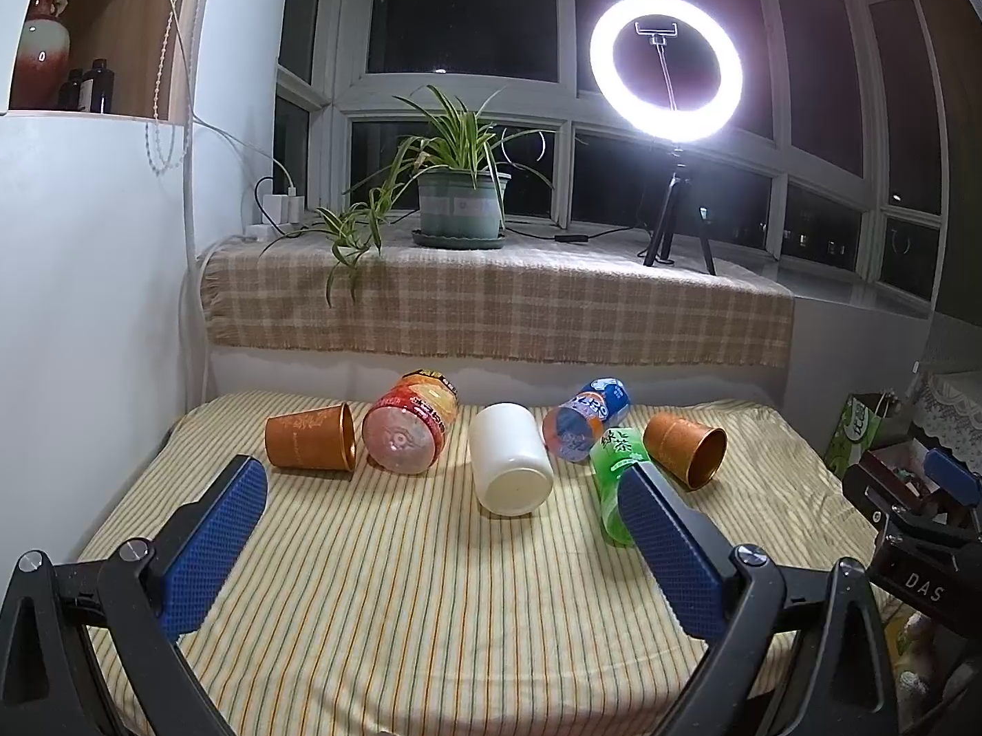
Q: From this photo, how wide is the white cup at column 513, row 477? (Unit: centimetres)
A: About 6.5 centimetres across.
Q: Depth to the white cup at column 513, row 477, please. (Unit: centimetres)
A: Close to 33.4 centimetres.
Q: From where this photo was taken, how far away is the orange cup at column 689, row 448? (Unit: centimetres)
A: The camera is 36.4 centimetres from the orange cup at column 689, row 448.
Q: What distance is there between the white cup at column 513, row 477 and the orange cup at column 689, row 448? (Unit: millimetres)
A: Looks like 194 millimetres.
